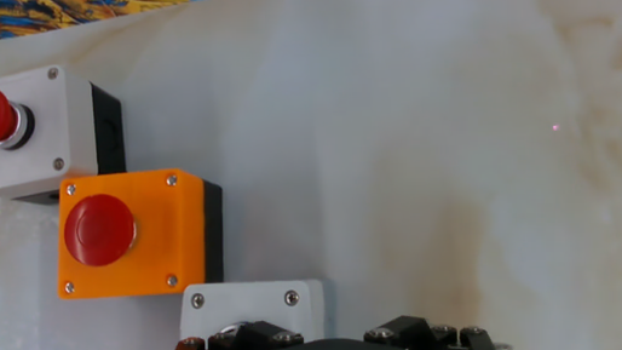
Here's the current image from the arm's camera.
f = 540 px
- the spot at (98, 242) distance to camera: 30.7cm
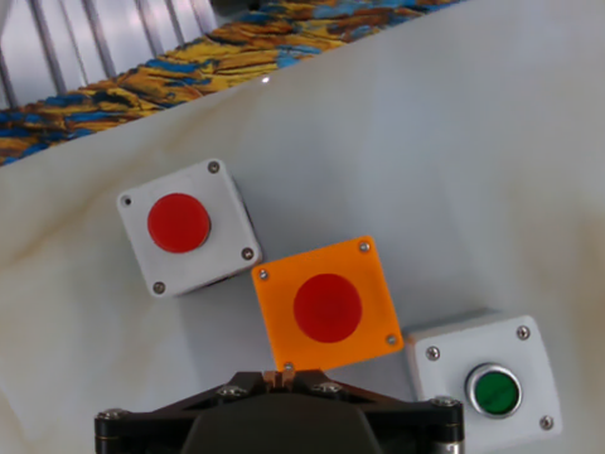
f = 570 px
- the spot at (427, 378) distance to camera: 33.4cm
